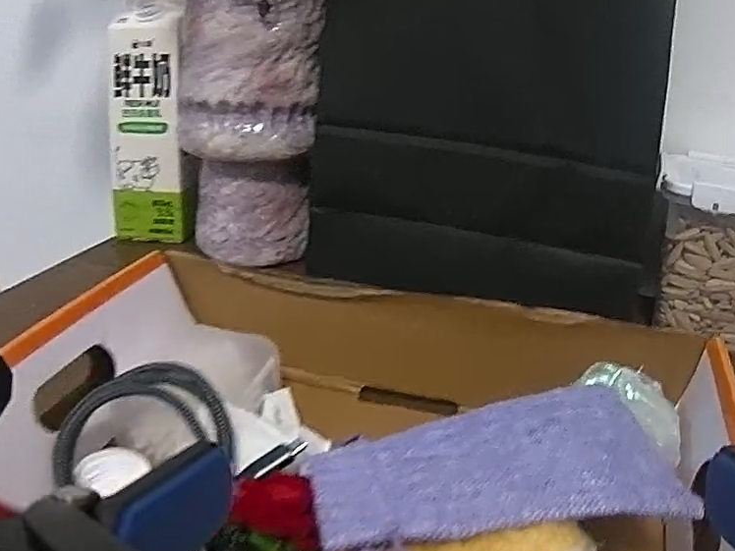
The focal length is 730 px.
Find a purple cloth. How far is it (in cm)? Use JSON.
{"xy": [565, 452], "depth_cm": 27.8}
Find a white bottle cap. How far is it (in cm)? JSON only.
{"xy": [106, 469], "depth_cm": 30.4}
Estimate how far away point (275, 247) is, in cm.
60.3
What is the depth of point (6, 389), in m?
0.173
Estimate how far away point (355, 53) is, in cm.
51.3
